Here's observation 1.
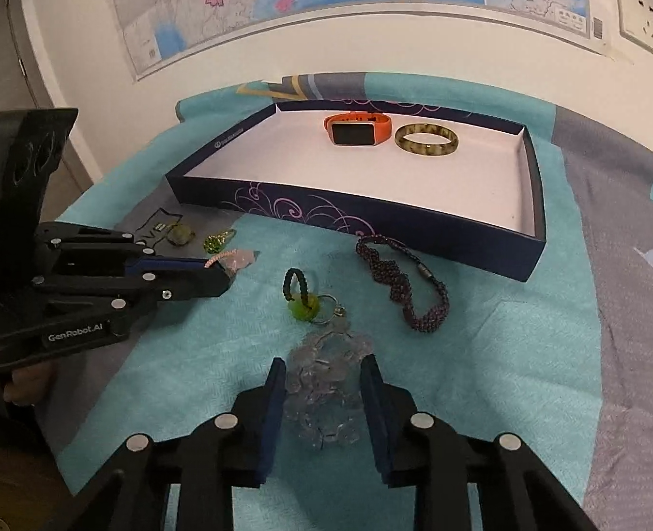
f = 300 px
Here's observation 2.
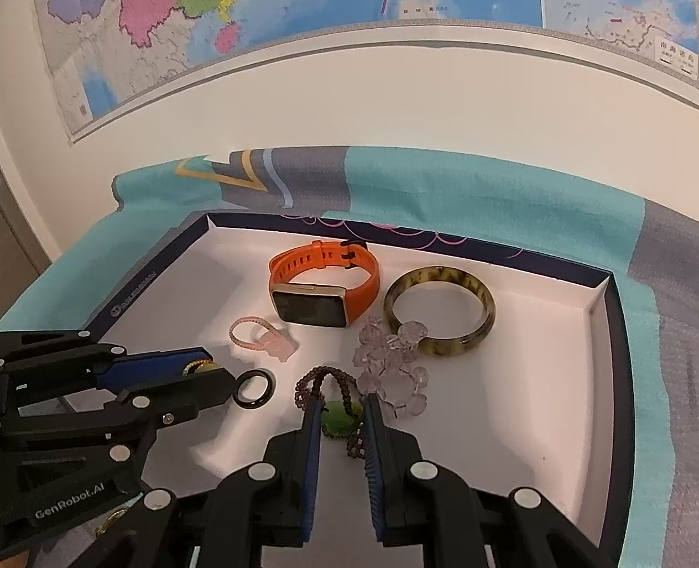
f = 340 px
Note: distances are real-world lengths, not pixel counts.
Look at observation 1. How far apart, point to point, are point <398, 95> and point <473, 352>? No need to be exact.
Looks like 35cm.
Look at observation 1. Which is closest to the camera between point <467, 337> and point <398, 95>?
Point <467, 337> is nearer the lens.
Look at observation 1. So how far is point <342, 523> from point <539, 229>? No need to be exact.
Around 17cm, point to point.
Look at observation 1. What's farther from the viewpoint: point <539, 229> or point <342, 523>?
Point <539, 229> is more distant.
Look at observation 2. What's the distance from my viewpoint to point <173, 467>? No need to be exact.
About 13cm from the camera.
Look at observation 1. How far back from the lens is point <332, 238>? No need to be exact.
Maybe 19cm.
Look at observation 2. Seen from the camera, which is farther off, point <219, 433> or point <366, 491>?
Point <219, 433>.
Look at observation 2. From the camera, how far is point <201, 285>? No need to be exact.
It's roughly 24cm from the lens.
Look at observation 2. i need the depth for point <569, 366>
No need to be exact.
Somewhere near 14cm.
